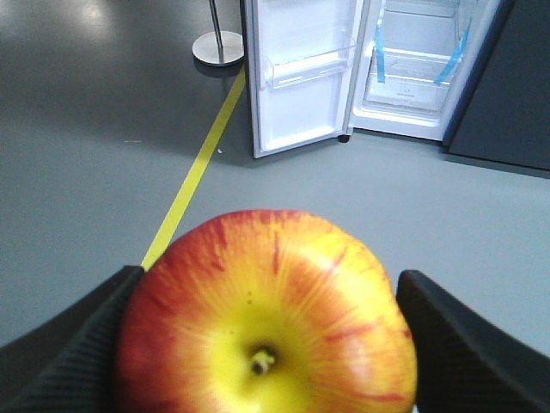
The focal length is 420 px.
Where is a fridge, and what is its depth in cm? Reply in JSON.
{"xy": [390, 66], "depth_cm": 151.6}
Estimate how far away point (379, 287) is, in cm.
9.8
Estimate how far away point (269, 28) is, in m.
1.174
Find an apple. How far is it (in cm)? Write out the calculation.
Position in the image: (266, 313)
Endpoints: (125, 311), (400, 311)
Span in the image = 400 - 125 = 275 px
True span ≈ 6.2 cm
Depth = focal length * true span / span in the image = 420 * 6.2 / 275 = 9.5 cm
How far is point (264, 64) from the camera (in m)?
1.239
